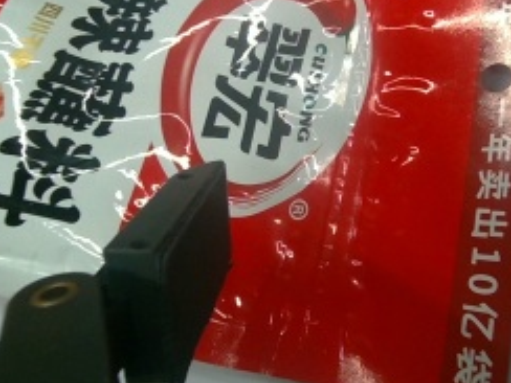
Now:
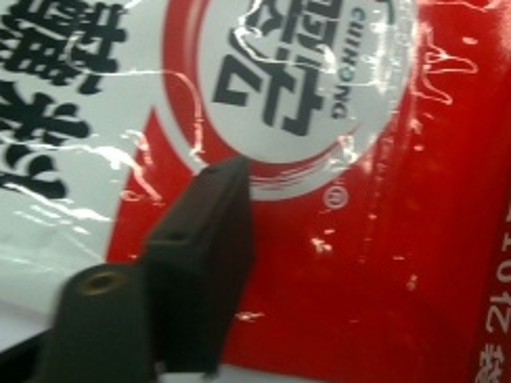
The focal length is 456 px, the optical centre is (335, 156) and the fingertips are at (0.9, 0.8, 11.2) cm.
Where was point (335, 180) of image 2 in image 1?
[298, 194]
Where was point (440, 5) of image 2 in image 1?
[392, 30]
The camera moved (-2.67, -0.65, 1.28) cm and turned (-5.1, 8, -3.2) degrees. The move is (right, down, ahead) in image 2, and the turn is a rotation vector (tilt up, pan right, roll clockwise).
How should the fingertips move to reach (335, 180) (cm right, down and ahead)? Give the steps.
Same point in image 1: (298, 194)
Lens distortion: small
Corrected for the turn = (298, 194) rotated by (5.1, -8, 3.2) degrees = (232, 150)
Disparity in x = 232 - 335 = -103 px
Pixels from centre = 232 - 335 = -103 px
Depth = (focal length * move right - pixels from centre * move ahead) / disparity = (456 * (-2.67) - (-103) * 1.28) / (-103) = (-1217.52 - (-131.84)) / (-103) = -1085.68 / (-103) = 10.5 cm
Right of the camera = (x - centre x) * depth / focal length = (335 - 335) * 10.5 / 456 = 0.0 cm
Down from the camera = (y - centre y) * depth / focal length = (180 - 156) * 10.5 / 456 = 0.6 cm
From the fingertips = (right, down, depth) - fingertips = (0.0, 0.6, 10.5) - (0.9, 0.8, 11.2) = (-0.9, -0.2, -0.7) cm
Would the fingertips close on that exact spot? yes
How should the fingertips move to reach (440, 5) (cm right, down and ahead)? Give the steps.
Same point in image 1: (392, 30)
Lens distortion: small
Corrected for the turn = (392, 30) rotated by (5.1, -8, 3.2) degrees = (337, -12)
Disparity in x = 337 - 440 = -103 px
Pixels from centre = 337 - 335 = 2 px
Depth = (focal length * move right - pixels from centre * move ahead) / disparity = (456 * (-2.67) - 2 * 1.28) / (-103) = (-1217.52 - 2.56) / (-103) = -1220.08 / (-103) = 11.8 cm
Right of the camera = (x - centre x) * depth / focal length = (440 - 335) * 11.8 / 456 = 2.7 cm
Down from the camera = (y - centre y) * depth / focal length = (5 - 156) * 11.8 / 456 = -3.9 cm
From the fingertips = (right, down, depth) - fingertips = (2.7, -3.9, 11.8) - (0.9, 0.8, 11.2) = (1.8, -4.7, 0.6) cm
Would the fingertips close on that exact spot? no
